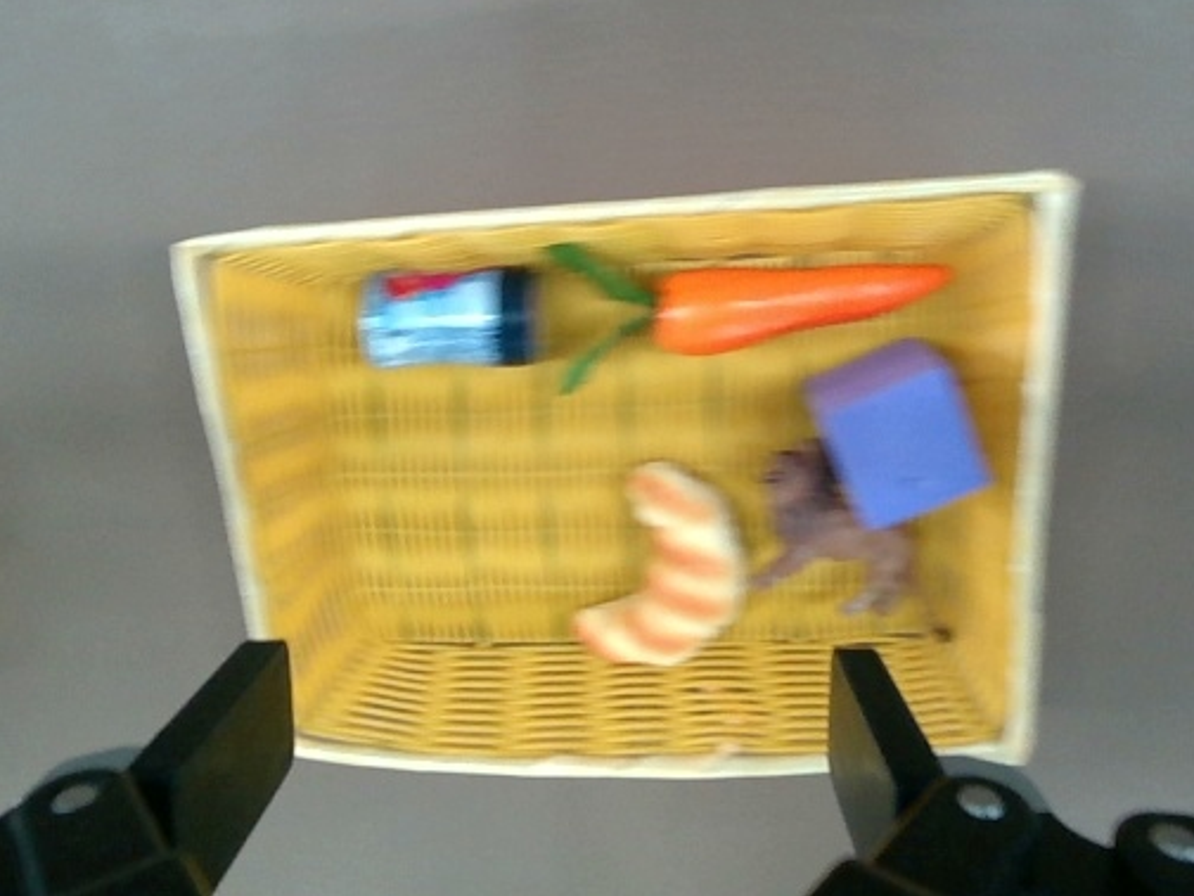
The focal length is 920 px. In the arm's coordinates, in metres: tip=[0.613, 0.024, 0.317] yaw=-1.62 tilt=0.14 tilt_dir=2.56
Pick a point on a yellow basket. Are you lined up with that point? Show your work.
Yellow basket: at (427, 517)
Spot straight below the gripper: (644, 312)
Gap right in the picture ~ -0.122 m
Gap up in the picture ~ -0.119 m
Picture right, in the arm's axes = (cos(yaw), sin(yaw)) = (cos(-1.62), sin(-1.62)) = (-0.049, -0.999)
Picture up, in the arm's axes = (-sin(yaw), cos(yaw)) = (0.999, -0.049)
Move = gap right * picture right + gap up * picture up = -0.122 * (-0.049, -0.999) + (-0.119) * (0.999, -0.049) = (-0.113, 0.128) m
New position = tip + move = (0.613, 0.024) + (-0.113, 0.128) = (0.500, 0.152) m
Length of the move = sqrt((-0.113)**2 + 0.128**2) = 0.171 m
Lined up (within 0.02 m)? 0.171 >= 0.02, so no
